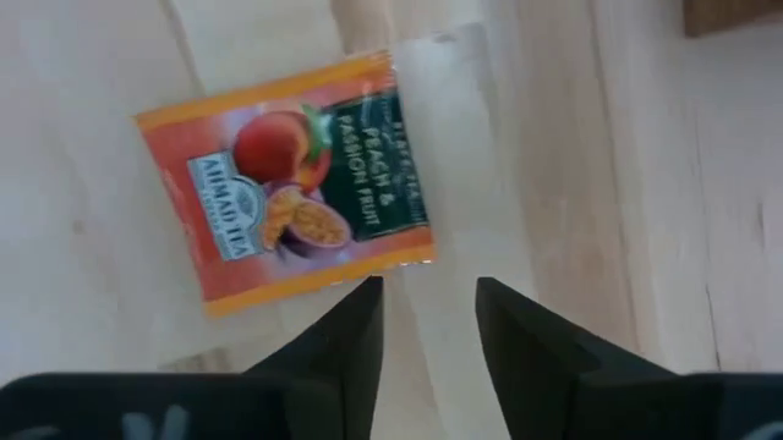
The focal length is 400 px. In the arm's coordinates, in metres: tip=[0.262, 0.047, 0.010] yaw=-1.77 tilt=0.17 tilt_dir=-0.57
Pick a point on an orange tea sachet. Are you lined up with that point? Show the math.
Orange tea sachet: pixel (294, 171)
Spot straight below the gripper: (420, 265)
Error right in the image ~ -0.040 m
Error up in the image ~ 0.031 m
Image right, in the arm's axes = (cos(yaw), sin(yaw)) = (cos(-1.77), sin(-1.77)) = (-0.198, -0.980)
Image up, in the arm's axes = (-sin(yaw), cos(yaw)) = (0.980, -0.198)
Move = error right * image right + error up * image up = -0.040 * (-0.198, -0.980) + 0.031 * (0.980, -0.198) = (0.038, 0.033) m
Target = tip + move = (0.262, 0.047) + (0.038, 0.033) = (0.300, 0.080) m
Distance to move = sqrt(0.038**2 + 0.033**2) = 0.050 m
Lined up (within 0.02 m)? 0.050 >= 0.02, so no
